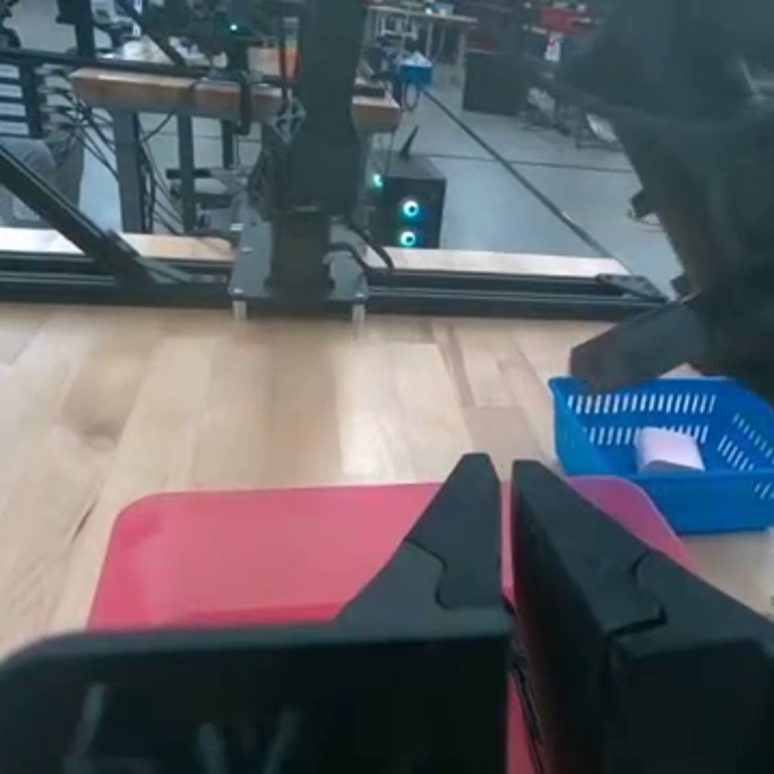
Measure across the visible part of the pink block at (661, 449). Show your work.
True size ≈ 4.2 cm
Edges: (637, 449), (697, 449)
Apparent size = 697 − 637 = 60 px
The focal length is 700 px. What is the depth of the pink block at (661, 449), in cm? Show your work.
Distance = focal length × true size / apparent size = 700 × 4.2 / 60 = 49.0 cm
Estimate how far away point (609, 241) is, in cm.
335.1
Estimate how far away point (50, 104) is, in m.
1.775
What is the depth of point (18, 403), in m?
0.475
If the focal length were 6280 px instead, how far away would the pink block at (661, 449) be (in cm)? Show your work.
Distance = focal length × true size / apparent size = 6280 × 4.2 / 60 = 439.6 cm
